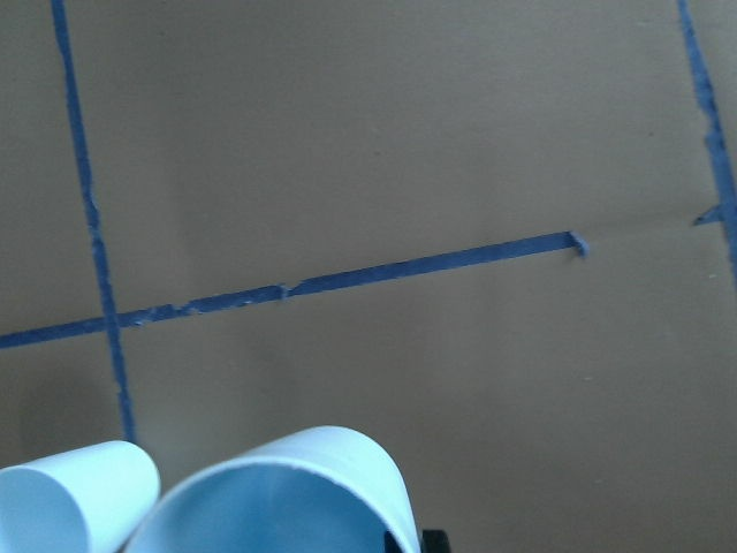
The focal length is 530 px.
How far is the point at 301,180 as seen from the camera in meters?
0.344

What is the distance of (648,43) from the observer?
31.2cm

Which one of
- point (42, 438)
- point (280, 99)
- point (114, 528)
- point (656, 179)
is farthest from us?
point (42, 438)

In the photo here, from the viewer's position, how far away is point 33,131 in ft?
1.226

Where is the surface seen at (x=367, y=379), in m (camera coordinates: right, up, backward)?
(-0.001, -0.066, -0.336)

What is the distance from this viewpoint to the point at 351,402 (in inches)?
13.27

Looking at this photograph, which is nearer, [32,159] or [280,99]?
[280,99]

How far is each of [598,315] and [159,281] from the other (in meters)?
0.280

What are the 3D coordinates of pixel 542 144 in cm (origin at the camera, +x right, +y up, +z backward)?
(10.4, 7.9, -32.1)

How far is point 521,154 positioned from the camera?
323mm

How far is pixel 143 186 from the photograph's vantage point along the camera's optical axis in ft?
1.183

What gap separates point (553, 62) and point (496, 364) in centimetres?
18.6

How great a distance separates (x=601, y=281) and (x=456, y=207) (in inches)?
3.78

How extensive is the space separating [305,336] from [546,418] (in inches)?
6.13

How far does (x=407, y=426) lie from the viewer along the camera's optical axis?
331mm

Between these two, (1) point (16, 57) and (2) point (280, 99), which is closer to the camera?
(2) point (280, 99)

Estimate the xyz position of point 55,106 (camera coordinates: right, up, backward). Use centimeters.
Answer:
(-22.0, 11.8, -37.1)

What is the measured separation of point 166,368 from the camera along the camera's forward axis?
0.357 m

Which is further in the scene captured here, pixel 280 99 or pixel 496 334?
pixel 280 99

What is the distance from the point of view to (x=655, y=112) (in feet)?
1.022

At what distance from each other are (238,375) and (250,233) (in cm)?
9.3

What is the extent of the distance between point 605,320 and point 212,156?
268 millimetres

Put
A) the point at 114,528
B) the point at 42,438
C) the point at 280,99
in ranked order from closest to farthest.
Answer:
1. the point at 114,528
2. the point at 280,99
3. the point at 42,438
